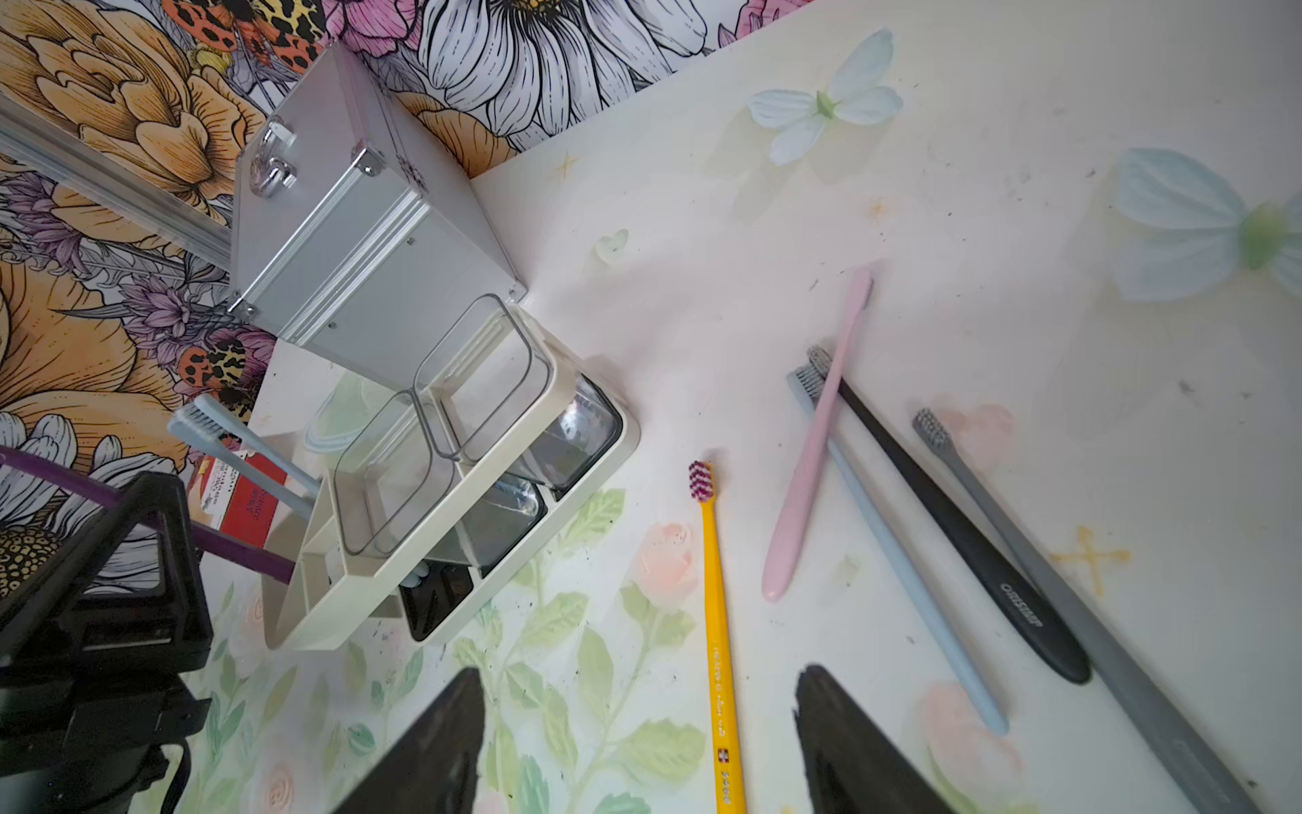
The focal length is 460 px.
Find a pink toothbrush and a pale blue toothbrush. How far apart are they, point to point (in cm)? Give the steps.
Pink toothbrush: at (811, 458), depth ≈ 25.9 cm
Pale blue toothbrush: at (262, 478), depth ≈ 27.3 cm
Difference across the image ≈ 32.4 cm
Depth difference = 27.3 - 25.9 = 1.4 cm
Straight-line distance = √(difference across the image² + depth difference²) = √(32.4² + 1.4²) = 32.4 cm
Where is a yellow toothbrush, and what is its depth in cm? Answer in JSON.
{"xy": [716, 599], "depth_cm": 26.1}
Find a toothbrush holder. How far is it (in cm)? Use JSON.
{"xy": [338, 606], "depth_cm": 25.9}
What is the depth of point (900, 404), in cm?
25.4
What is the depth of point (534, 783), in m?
0.282
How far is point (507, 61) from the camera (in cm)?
45.2
